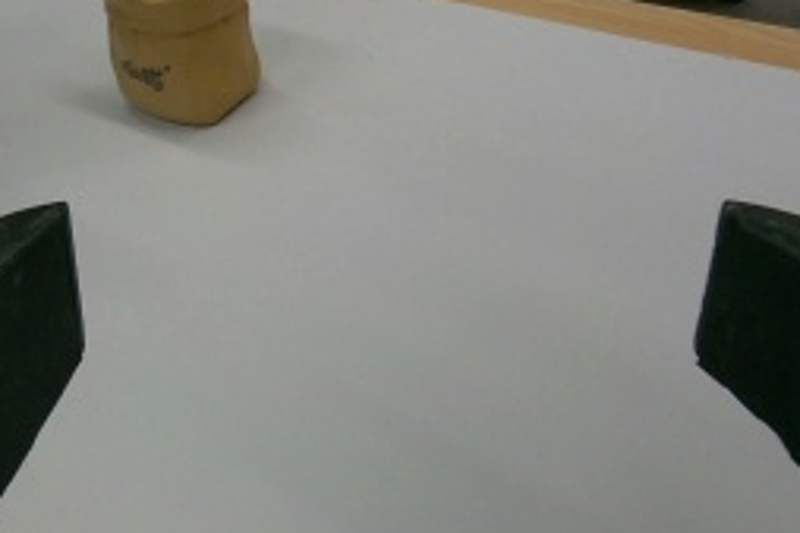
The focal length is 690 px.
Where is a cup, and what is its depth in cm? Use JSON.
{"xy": [181, 36], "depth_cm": 35.1}
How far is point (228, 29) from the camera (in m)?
0.363
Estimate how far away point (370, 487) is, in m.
0.215
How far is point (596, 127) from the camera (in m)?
0.350
